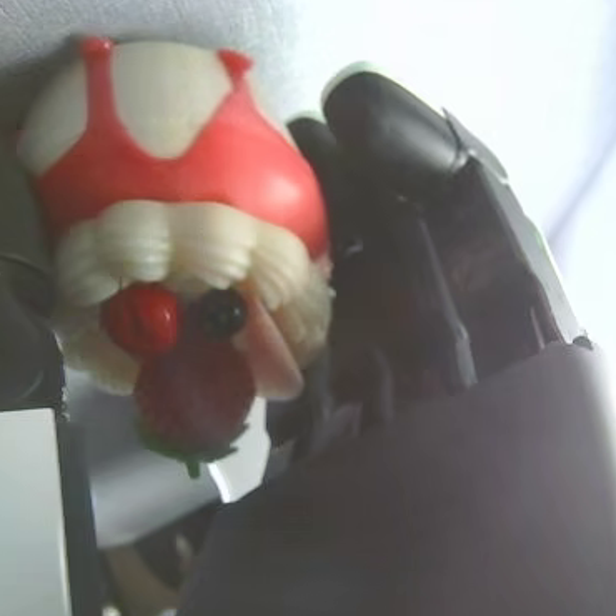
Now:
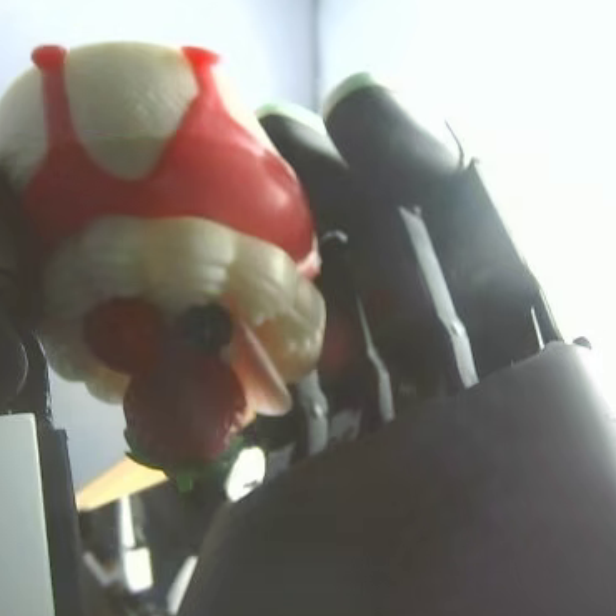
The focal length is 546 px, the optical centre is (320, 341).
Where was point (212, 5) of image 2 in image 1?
[540, 127]
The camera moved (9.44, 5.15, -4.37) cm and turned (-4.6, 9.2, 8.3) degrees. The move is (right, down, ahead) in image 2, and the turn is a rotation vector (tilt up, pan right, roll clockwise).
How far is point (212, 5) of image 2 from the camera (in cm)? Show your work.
Same point in image 1: (540, 127)
Lens distortion: small
Without the rotation = (540, 127) rotated by (4.6, -9.2, -8.3) degrees = (415, 63)
Disparity in x = 415 − 212 = 203 px
Pixels from centre = 415 − 320 = 95 px
Depth = (focal length × move right − pixels from centre × move ahead) ÷ disparity = (546 × 9.44 − 95 × (-4.37)) ÷ 203 = (5154.24 − (-415.15)) ÷ 203 = 5569.39 ÷ 203 = 27.4 cm
